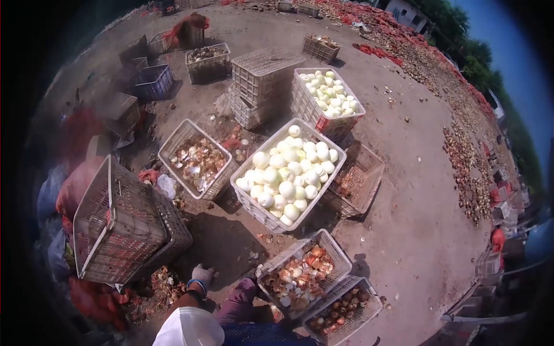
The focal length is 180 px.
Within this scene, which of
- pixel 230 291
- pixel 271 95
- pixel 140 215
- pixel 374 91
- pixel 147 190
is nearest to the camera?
pixel 140 215

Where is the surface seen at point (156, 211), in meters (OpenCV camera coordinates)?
(-0.579, 0.138, 0.581)

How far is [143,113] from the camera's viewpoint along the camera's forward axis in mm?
1299

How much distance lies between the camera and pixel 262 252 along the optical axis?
1.177 m

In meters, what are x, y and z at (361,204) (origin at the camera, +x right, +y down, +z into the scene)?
(0.521, 0.192, 1.262)

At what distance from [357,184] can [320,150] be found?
791 millimetres

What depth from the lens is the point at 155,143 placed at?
1240mm

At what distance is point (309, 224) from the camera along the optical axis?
1266 millimetres

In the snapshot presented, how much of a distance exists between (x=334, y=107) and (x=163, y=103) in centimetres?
173.9

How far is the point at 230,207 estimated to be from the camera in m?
1.225

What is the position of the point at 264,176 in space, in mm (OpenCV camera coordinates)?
(-114, -10, 719)

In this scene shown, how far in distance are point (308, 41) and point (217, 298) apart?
130.75 inches

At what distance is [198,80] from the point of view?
1.514 meters

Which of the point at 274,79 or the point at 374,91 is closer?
the point at 274,79

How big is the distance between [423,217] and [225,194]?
204.4 cm

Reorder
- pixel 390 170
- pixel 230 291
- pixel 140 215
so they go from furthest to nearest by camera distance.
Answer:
pixel 390 170, pixel 230 291, pixel 140 215

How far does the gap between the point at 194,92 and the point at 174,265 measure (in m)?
1.673

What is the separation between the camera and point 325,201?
1.312 meters

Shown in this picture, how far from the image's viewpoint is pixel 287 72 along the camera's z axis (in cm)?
114.3

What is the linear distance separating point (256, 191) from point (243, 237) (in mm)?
608

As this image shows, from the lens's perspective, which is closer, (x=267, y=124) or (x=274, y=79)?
(x=274, y=79)

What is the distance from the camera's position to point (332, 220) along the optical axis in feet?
4.393

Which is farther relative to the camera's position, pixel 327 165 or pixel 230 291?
pixel 230 291
